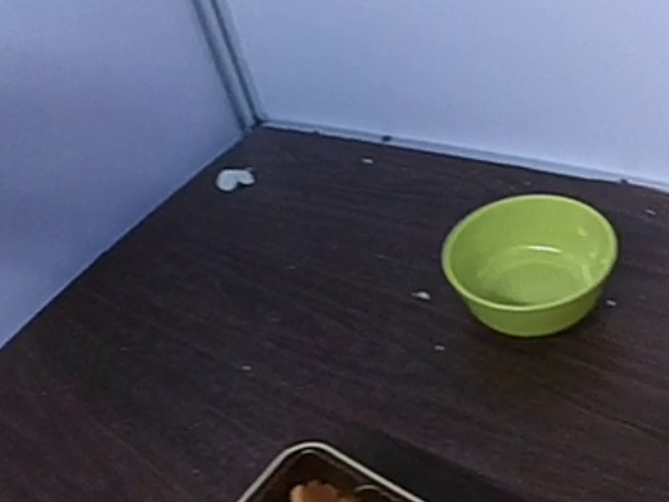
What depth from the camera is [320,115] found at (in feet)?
2.453

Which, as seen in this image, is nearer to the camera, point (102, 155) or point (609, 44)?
point (609, 44)

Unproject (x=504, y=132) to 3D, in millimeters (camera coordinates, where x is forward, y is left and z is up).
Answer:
(586, -161, 113)

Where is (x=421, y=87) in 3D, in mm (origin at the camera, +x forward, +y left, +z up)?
(620, -85, 163)

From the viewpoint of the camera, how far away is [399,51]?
0.607 metres

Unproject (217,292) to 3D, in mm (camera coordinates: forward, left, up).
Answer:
(548, 102, -36)

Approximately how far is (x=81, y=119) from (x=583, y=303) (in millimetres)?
551

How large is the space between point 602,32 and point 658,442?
320 mm

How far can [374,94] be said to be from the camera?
0.666 m

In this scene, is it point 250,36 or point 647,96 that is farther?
point 250,36

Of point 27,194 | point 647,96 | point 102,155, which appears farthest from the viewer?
point 102,155

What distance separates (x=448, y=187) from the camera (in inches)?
22.46

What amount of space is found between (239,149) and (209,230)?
0.504 ft

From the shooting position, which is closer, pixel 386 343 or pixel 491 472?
pixel 491 472

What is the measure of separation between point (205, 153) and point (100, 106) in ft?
0.545

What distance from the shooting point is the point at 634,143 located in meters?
0.499

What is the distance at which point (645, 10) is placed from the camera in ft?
1.377

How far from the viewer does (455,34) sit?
55.3 centimetres

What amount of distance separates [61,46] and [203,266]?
0.290m

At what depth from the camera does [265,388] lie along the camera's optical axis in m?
0.446

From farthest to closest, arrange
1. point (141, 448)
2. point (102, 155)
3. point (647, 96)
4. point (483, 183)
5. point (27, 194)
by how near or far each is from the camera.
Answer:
1. point (102, 155)
2. point (27, 194)
3. point (483, 183)
4. point (647, 96)
5. point (141, 448)

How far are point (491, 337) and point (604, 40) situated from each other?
0.257 metres

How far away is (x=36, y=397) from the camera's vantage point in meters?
0.510
